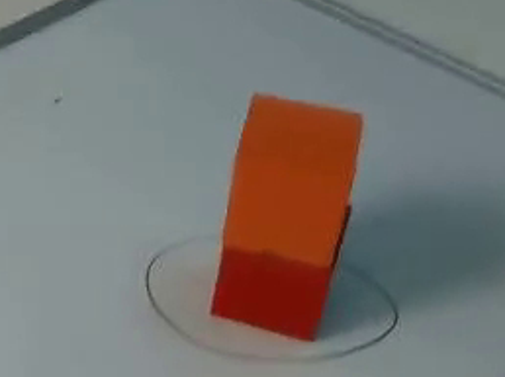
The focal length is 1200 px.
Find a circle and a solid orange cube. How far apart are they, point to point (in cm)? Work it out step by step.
Circle: pixel (361, 315), depth ≈ 57.4 cm
Solid orange cube: pixel (294, 165), depth ≈ 49.6 cm
Difference in the image plane ≈ 7.7 cm
Depth difference = 57.4 − 49.6 = 7.8 cm
Distance = √(difference in the image plane² + depth difference²) = √(7.7² + 7.8²) = 11.0 cm
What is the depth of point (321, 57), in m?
0.74
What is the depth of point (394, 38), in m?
0.76
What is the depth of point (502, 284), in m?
0.59
